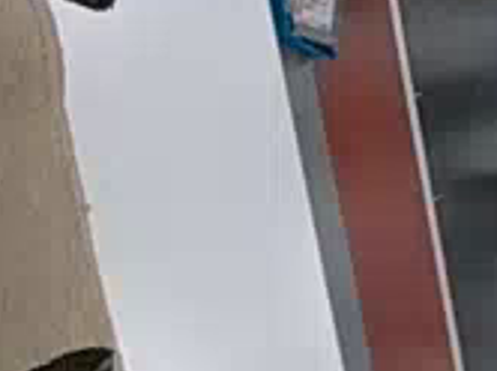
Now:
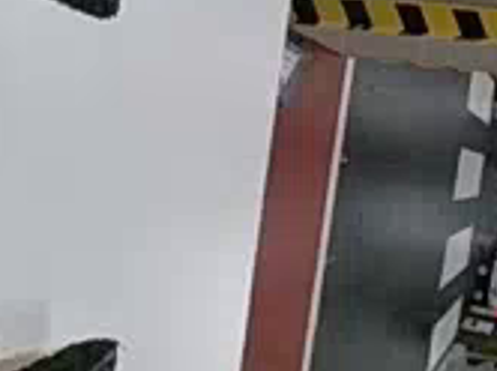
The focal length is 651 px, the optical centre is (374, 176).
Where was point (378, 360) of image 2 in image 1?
out of view
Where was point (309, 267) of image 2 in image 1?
[419, 208]
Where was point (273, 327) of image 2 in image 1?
[402, 272]
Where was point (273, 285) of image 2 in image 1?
[389, 233]
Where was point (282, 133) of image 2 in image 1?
[348, 84]
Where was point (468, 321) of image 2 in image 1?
out of view
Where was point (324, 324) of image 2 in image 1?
[453, 260]
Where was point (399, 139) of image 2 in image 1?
[469, 63]
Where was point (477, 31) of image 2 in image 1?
out of view
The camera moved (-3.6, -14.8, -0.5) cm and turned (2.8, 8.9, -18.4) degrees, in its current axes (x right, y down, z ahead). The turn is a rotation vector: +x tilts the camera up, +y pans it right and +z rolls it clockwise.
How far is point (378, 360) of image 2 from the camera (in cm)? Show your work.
In image 1: out of view, so can't triangulate
Depth by eye ≈ 460.7 cm
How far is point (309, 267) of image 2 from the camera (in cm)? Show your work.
In image 1: (419, 208)
Lens distortion: small
With the camera's turn undone = (419, 208) rotated by (-2.8, -8.9, 18.4) degrees = (302, 236)
Disparity in y = 236 - 267 = -31 px
Pixels from centre = 236 - 176 = 60 px
Depth = (focal length × move down - pixels from centre × move ahead) / disparity = (651 × (-14.8) - 60 × (-0.5)) / (-31) = (-9634.8 - (-30)) / (-31) = -9604.8 / (-31) = 309.8 cm
